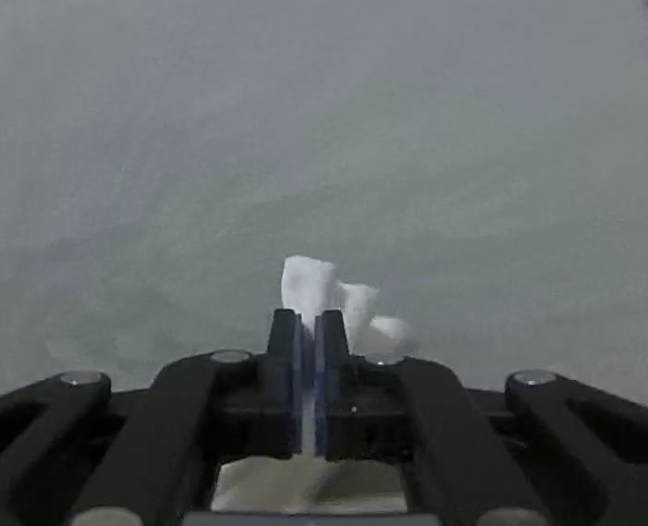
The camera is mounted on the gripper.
From the viewpoint of this photo, the spot at (x=3, y=60) is 36.7 cm away.
Measured from the camera, the spot at (x=377, y=139) is 29.1 cm away.
The camera depth at the spot at (x=493, y=211) is 25.7 cm.
Between the spot at (x=436, y=338) and the spot at (x=493, y=211), the distance is 6.3 cm.
The distance between the lens and the spot at (x=273, y=58) is 33.9 cm.
